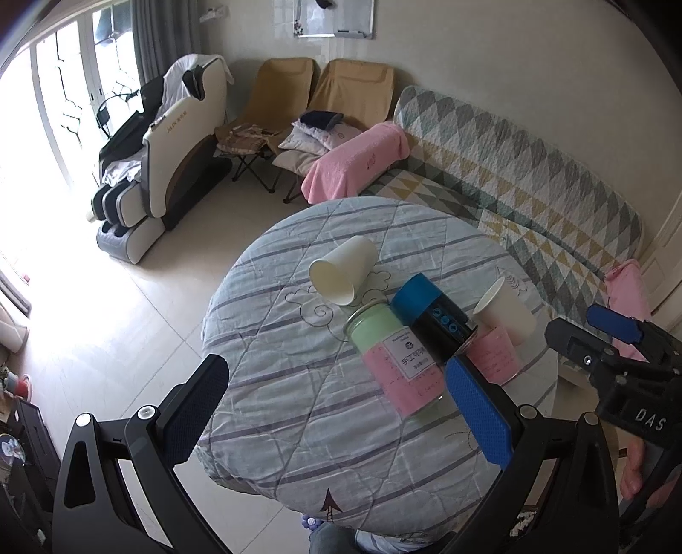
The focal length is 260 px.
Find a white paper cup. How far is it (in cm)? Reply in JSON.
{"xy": [339, 274], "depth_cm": 32.4}
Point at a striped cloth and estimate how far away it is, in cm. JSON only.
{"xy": [304, 429], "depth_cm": 26.2}
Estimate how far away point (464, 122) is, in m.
1.001
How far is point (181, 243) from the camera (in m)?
1.415
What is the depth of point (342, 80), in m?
1.250
